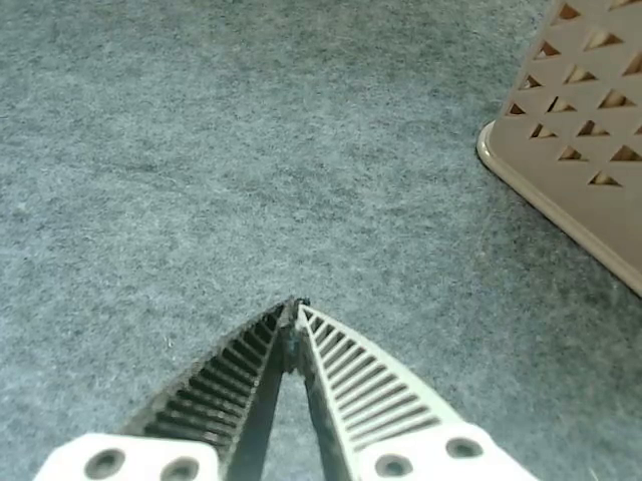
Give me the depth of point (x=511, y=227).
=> 202 mm.
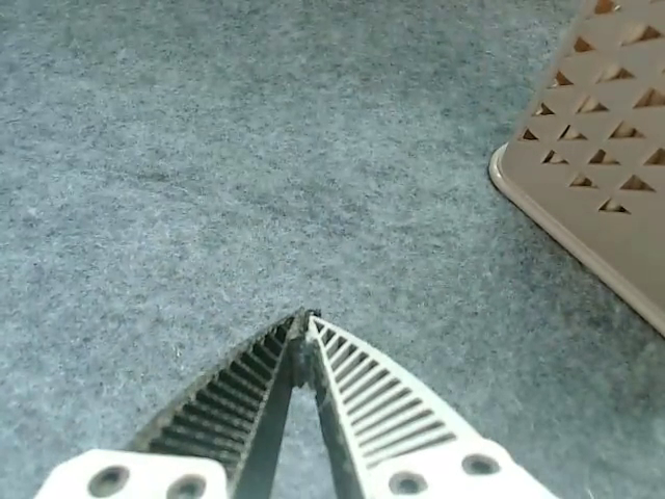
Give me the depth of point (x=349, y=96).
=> 257 mm.
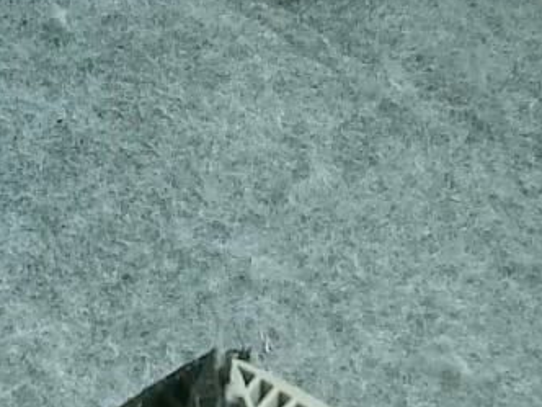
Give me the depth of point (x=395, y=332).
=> 175 mm.
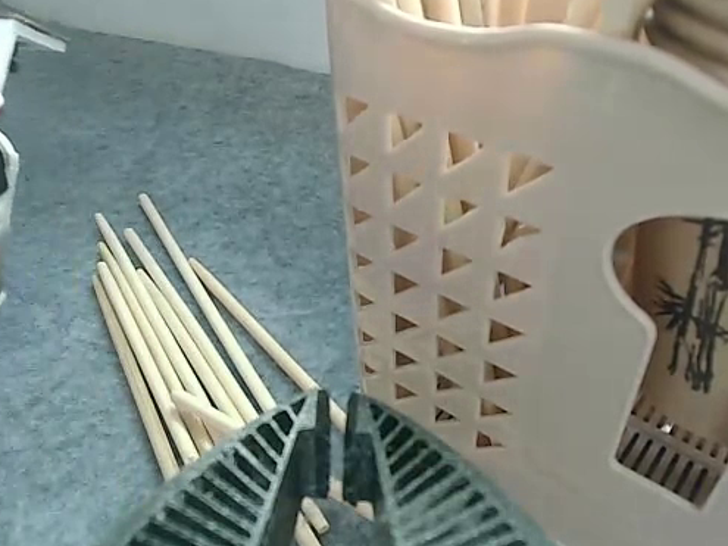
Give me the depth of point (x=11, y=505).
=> 221 mm.
